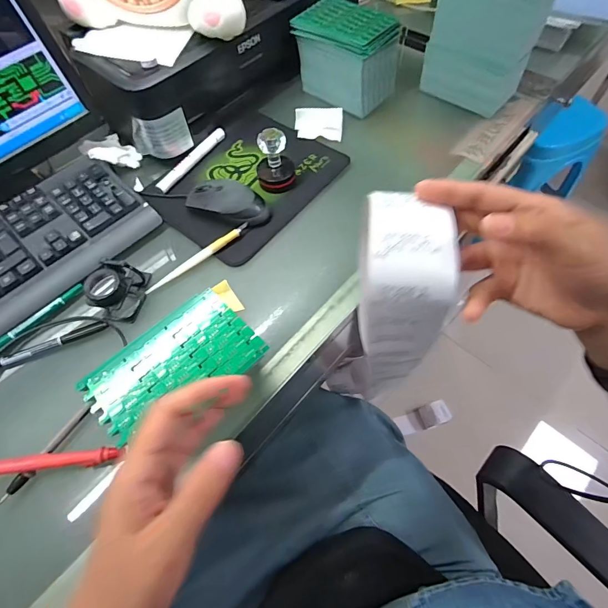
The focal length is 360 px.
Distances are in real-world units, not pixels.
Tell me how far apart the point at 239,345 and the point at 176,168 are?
33.7 cm

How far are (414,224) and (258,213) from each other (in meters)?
0.27

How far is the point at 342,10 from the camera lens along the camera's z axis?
54.6 cm

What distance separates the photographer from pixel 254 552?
0.47 meters

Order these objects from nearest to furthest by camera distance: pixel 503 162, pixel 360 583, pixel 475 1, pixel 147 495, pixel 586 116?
pixel 147 495, pixel 360 583, pixel 475 1, pixel 503 162, pixel 586 116

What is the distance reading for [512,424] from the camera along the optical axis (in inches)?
37.18

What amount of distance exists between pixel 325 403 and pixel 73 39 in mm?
663

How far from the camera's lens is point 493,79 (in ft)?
1.76

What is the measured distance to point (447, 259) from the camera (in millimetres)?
239

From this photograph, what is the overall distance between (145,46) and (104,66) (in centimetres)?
5.9

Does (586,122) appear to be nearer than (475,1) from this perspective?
No

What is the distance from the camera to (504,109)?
585mm

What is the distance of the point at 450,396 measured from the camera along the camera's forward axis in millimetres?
1041

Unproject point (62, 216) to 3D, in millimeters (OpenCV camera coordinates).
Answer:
(-311, -113, 470)

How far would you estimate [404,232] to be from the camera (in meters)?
0.24

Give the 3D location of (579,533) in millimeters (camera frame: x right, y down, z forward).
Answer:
(316, 264, 418)

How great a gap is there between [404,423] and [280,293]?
74.3 cm

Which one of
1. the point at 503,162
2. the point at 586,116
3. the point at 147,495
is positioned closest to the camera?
the point at 147,495

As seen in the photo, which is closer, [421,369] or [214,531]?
[214,531]

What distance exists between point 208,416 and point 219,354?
67 mm

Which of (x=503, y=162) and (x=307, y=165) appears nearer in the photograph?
(x=307, y=165)

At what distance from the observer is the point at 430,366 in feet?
3.51

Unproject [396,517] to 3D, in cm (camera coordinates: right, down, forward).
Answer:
(12.3, 28.5, 48.6)
